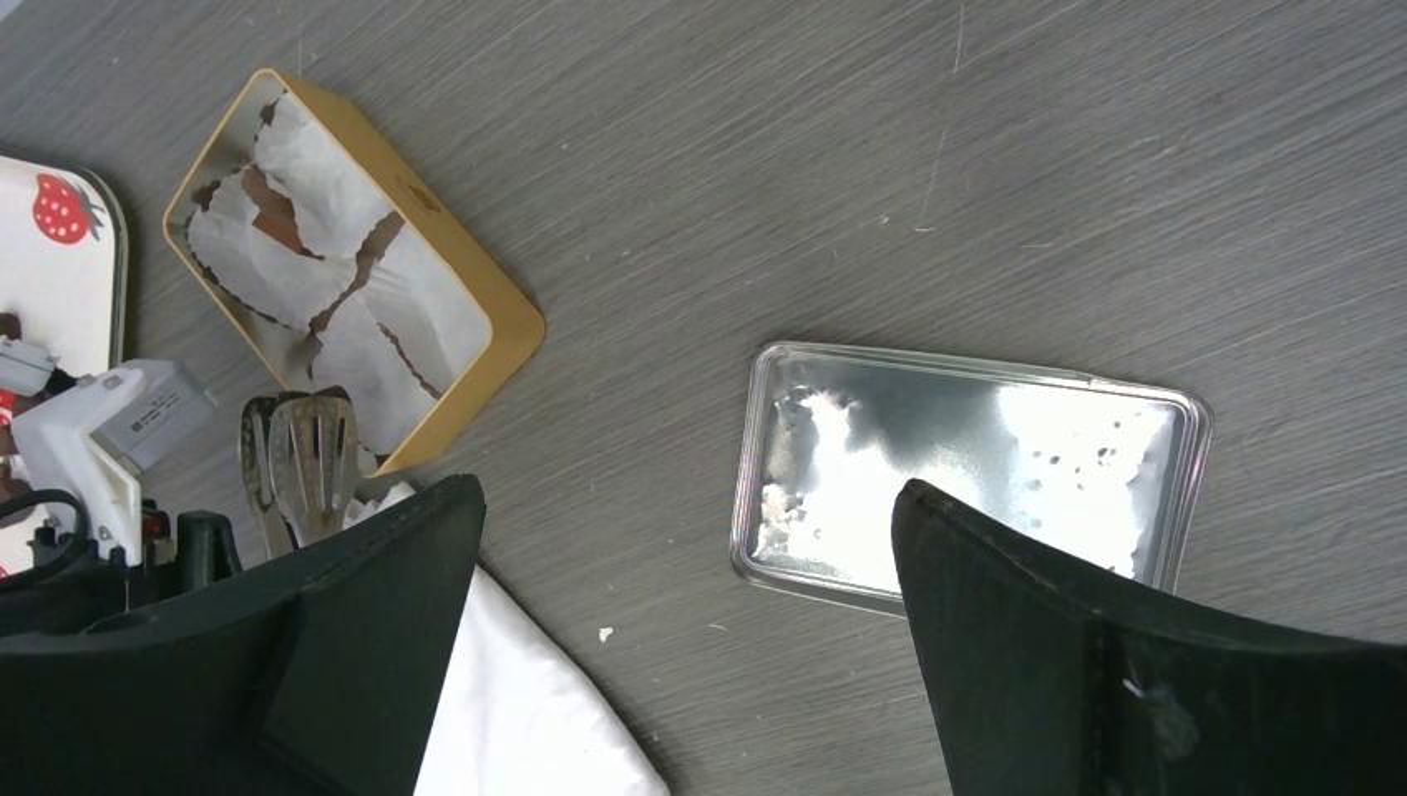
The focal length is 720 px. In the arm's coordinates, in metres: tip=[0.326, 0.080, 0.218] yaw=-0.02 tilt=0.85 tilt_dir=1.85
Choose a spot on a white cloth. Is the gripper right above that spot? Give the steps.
White cloth: at (530, 737)
Where the gripper would land: (819, 414)
Gap right in the image ≈ -0.150 m
Gap up in the image ≈ -0.179 m
Image right, in the arm's axes = (cos(yaw), sin(yaw)) = (cos(-0.02), sin(-0.02)) = (1.000, -0.020)
Image up, in the arm's axes = (-sin(yaw), cos(yaw)) = (0.020, 1.000)
Move = gap right × image right + gap up × image up = -0.150 × (1.000, -0.020) + (-0.179) × (0.020, 1.000) = (-0.154, -0.176) m
Target = tip + move = (0.326, 0.080) + (-0.154, -0.176) = (0.172, -0.096) m
Length of the move = √((-0.154)² + (-0.176)²) = 0.234 m
Lined up (within 0.02 m)? 0.234 ≥ 0.02, so no
